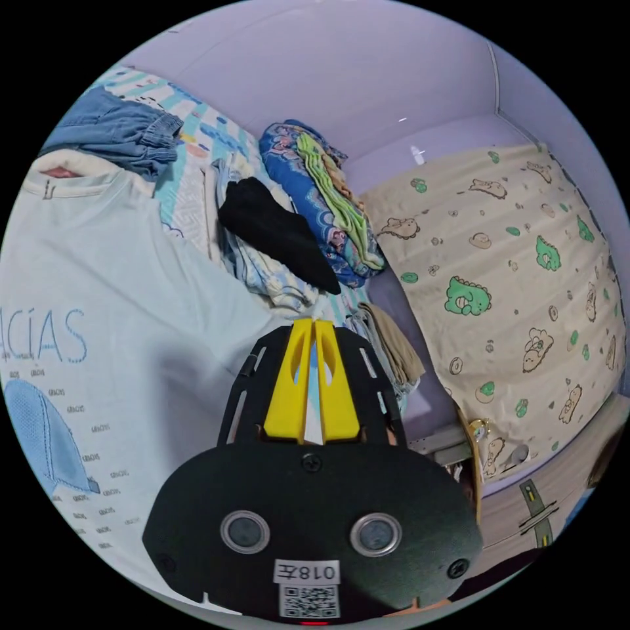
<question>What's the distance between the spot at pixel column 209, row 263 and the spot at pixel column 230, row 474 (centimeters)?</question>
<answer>30.3 centimeters</answer>
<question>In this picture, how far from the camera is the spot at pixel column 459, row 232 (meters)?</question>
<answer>0.782 meters</answer>
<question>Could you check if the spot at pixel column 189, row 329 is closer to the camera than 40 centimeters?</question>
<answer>yes</answer>
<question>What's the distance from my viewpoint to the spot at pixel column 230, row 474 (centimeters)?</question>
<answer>4.1 centimeters</answer>
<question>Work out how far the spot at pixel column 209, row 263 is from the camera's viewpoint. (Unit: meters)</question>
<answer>0.264 meters</answer>
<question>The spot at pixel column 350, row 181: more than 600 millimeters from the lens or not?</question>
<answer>yes</answer>
